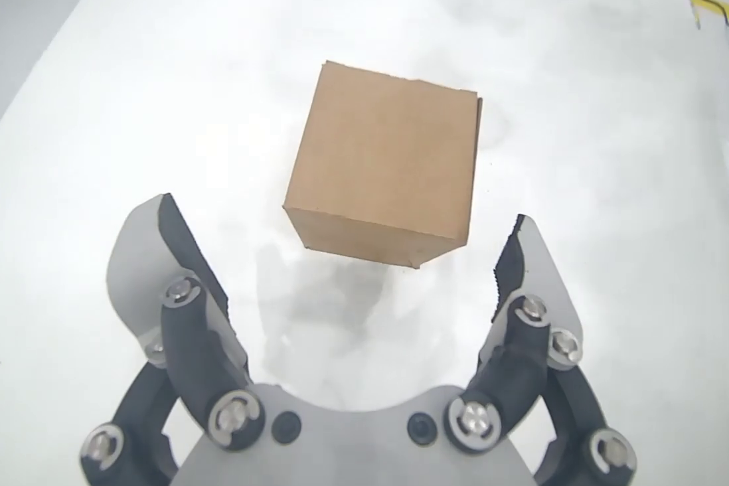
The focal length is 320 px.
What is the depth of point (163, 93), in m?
0.238
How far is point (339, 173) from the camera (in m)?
0.140
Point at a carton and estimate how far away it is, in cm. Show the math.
Position in the image: (382, 166)
Edge pixels: (298, 150), (472, 187)
Span in the image = sqrt((472 - 298)^2 + (187 - 150)^2) = 178 px
Real span: about 7.9 cm
Depth = focal length * real span / span in the image = 320 * 7.9 / 178 = 14.2 cm
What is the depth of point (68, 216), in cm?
20.4
